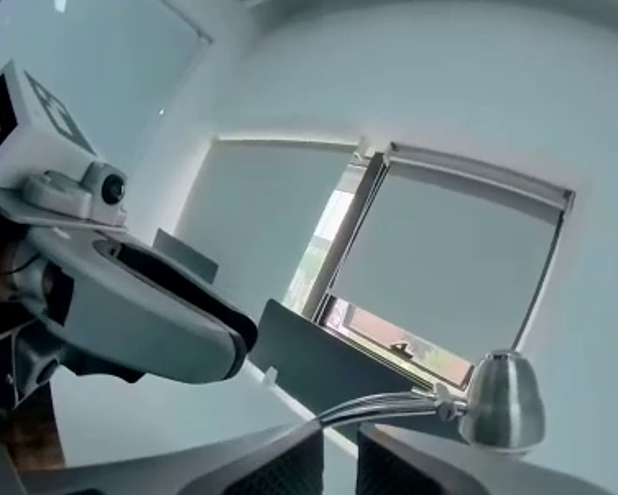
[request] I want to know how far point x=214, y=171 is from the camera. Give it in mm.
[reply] 1705 mm
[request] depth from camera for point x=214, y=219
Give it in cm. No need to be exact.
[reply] 151 cm
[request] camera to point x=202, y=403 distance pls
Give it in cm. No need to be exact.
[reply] 52 cm
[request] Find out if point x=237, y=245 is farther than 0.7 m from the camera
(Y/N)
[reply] Y
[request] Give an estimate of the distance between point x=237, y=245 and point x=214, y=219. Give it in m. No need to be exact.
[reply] 0.32 m
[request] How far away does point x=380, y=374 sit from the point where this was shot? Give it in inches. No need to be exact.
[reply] 22 in
